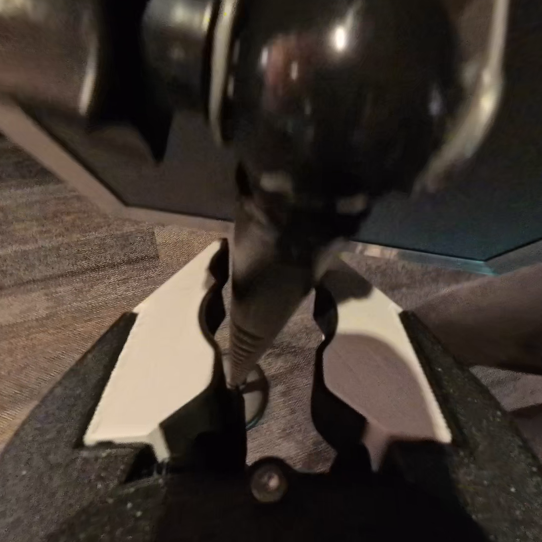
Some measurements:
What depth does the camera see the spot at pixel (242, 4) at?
4.6 cm
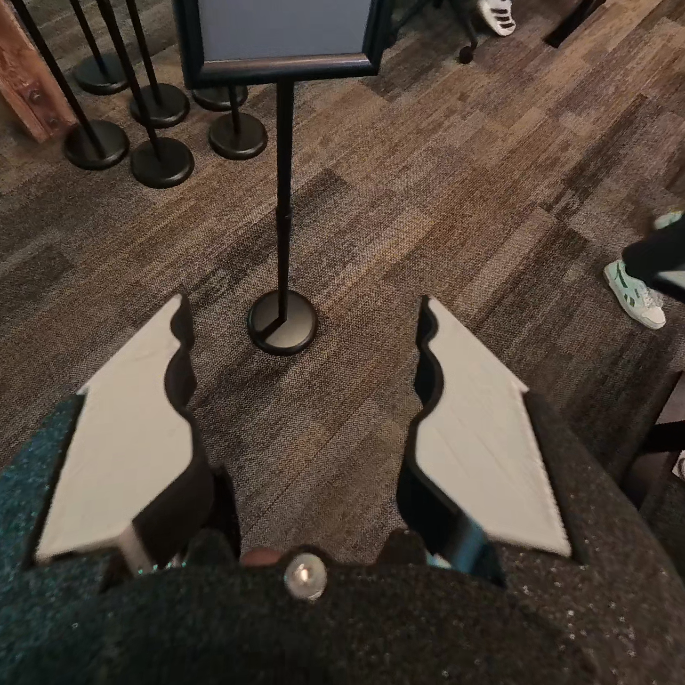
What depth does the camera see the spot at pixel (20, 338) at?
115.4 cm
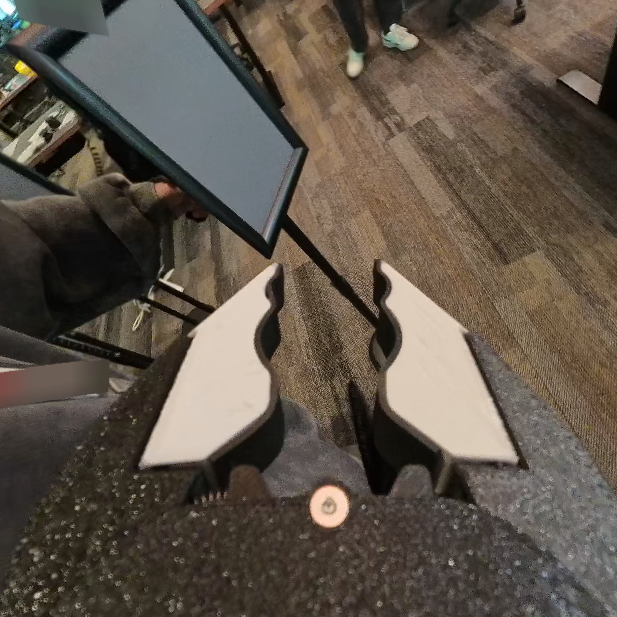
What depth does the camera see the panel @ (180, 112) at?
40.1 cm
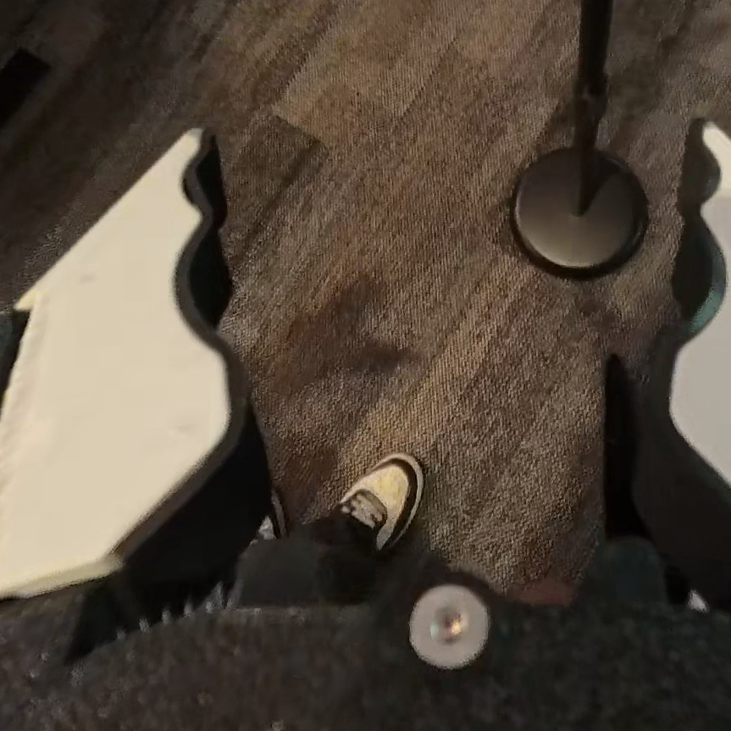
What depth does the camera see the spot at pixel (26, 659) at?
6.5 cm
